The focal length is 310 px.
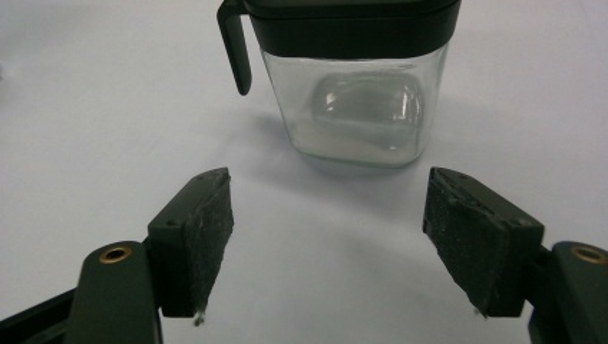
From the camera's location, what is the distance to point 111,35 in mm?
314

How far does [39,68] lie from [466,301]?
1.301ft

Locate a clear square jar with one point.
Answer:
[359,108]

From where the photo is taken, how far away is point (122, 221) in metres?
0.172

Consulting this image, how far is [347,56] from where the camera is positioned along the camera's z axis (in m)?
0.106

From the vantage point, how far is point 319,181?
163 mm

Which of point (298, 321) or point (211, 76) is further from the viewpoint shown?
point (211, 76)

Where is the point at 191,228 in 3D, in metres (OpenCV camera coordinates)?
(-0.025, 0.013, 0.070)

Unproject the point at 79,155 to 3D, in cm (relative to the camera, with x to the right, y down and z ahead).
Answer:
(-15.3, -1.2, 21.2)

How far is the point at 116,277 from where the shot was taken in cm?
6.0

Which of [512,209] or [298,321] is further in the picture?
[298,321]

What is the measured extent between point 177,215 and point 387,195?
0.106 meters

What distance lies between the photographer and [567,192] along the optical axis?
0.134 meters

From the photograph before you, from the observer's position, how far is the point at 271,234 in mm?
151

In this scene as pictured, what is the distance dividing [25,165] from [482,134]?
294mm

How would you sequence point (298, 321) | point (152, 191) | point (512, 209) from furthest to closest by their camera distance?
point (152, 191), point (298, 321), point (512, 209)

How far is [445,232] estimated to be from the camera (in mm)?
87
